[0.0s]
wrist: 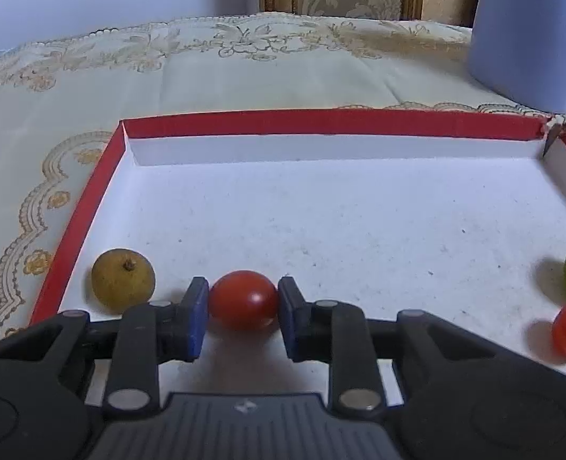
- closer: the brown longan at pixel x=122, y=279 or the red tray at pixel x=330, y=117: The brown longan.
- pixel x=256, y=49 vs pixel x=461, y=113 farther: Pixel x=256, y=49.
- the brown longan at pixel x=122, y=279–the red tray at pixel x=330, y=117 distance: 15.1 cm.
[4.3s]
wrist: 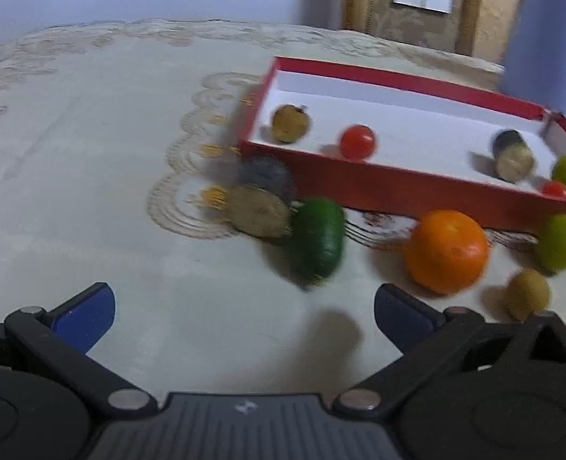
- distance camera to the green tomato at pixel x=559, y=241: 18.8 cm.
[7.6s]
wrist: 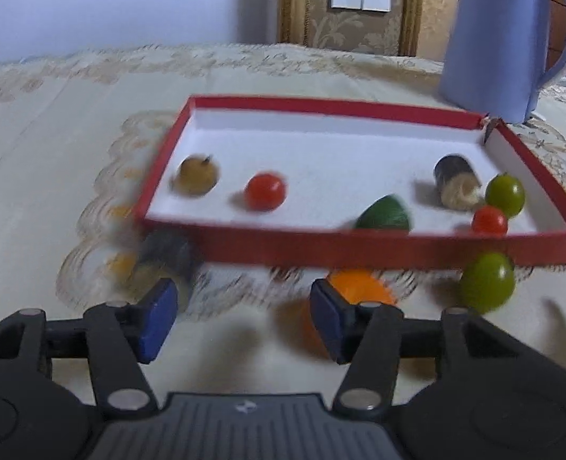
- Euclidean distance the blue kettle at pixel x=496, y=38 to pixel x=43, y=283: 53.2 cm.
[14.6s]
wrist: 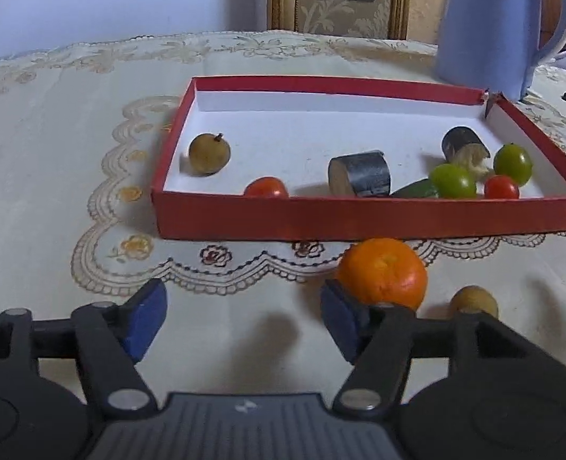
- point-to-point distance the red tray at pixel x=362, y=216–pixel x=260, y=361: 9.5 cm.
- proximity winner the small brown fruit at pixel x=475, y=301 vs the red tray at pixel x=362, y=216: The small brown fruit.
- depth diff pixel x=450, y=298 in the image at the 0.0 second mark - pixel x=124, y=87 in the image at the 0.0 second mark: -15.2 cm.
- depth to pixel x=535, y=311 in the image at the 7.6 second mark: 20.9 cm.
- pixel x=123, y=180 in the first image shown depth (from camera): 21.5 cm.
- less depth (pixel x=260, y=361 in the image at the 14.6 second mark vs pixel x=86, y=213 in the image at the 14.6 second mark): Pixel x=260, y=361 in the image at the 14.6 second mark.
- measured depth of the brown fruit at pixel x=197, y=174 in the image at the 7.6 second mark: 26.2 cm.
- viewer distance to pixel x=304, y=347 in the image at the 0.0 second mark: 10.6 cm.
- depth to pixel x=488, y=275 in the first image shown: 18.5 cm.
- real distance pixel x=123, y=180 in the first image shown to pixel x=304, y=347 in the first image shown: 15.9 cm.
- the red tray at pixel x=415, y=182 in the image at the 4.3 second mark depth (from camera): 21.0 cm.
